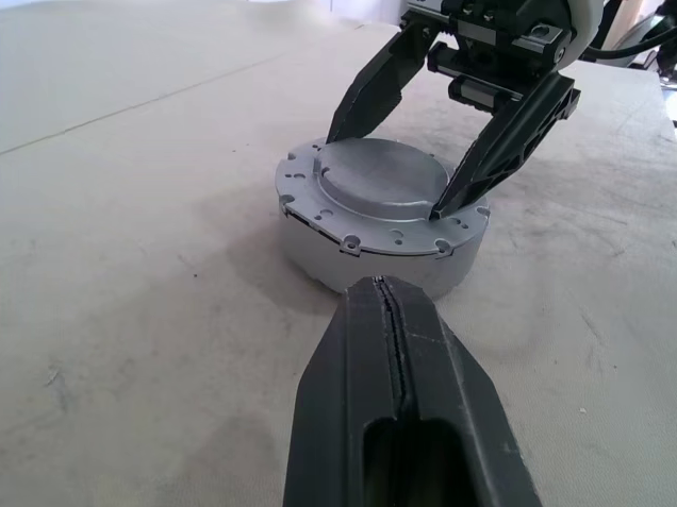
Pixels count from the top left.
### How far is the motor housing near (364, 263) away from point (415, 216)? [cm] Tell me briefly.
The distance of the motor housing near (364, 263) from point (415, 216) is about 2.9 cm.

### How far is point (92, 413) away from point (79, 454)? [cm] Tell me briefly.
The distance of point (92, 413) from point (79, 454) is about 1.2 cm.

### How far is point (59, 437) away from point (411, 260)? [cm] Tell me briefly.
The distance of point (59, 437) from point (411, 260) is about 12.5 cm.

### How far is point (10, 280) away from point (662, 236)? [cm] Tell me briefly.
The distance of point (10, 280) from point (662, 236) is about 32.1 cm.

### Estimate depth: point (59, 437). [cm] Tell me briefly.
The z-distance from the camera to point (59, 437) is 12.0 cm.

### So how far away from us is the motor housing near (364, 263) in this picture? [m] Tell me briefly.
The motor housing near (364, 263) sits 0.158 m from the camera.

